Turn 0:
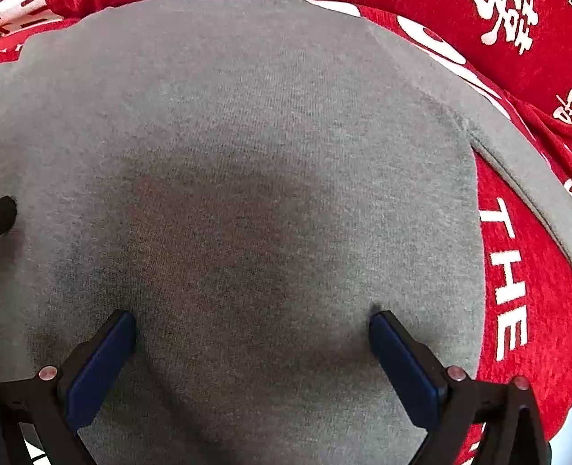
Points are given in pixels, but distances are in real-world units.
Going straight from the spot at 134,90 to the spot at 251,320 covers 14.7 centimetres.
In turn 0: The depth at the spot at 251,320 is 10.4 centimetres.
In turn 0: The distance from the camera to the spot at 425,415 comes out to 6.2 centimetres.
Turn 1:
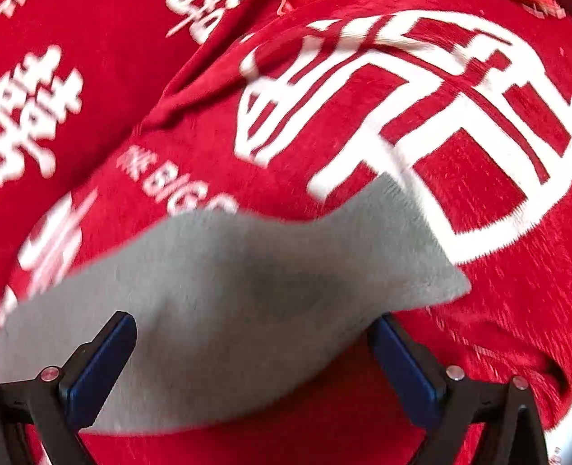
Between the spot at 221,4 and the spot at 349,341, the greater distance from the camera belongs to the spot at 221,4.
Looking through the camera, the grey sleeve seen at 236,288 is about 12.7 centimetres away.
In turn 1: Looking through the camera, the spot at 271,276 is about 12.7 centimetres away.
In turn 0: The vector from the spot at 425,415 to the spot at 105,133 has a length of 18.8 centimetres.
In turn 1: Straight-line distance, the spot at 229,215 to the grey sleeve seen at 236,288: 3.9 centimetres.
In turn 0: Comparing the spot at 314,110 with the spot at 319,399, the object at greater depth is the spot at 314,110.
